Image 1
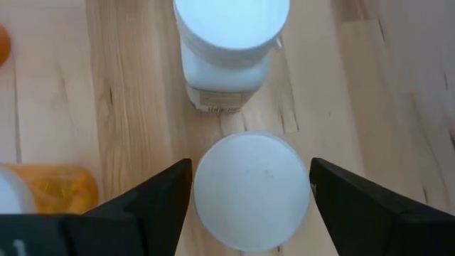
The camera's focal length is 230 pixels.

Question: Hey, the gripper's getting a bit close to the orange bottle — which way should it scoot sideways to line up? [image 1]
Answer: Left.

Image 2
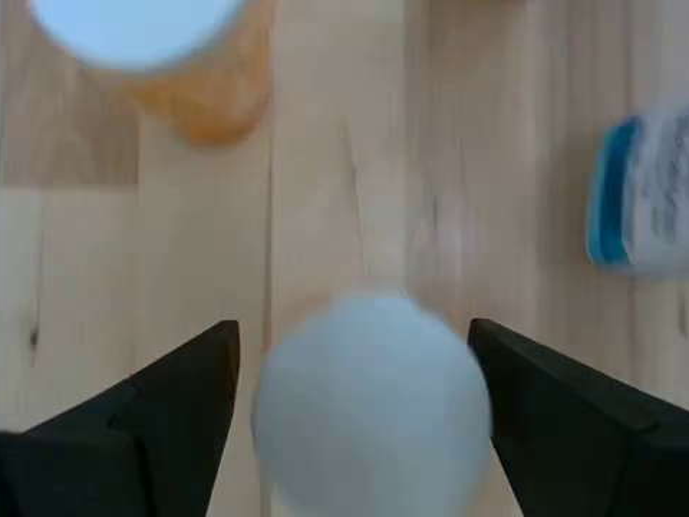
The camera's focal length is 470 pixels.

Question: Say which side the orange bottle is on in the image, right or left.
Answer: Left.

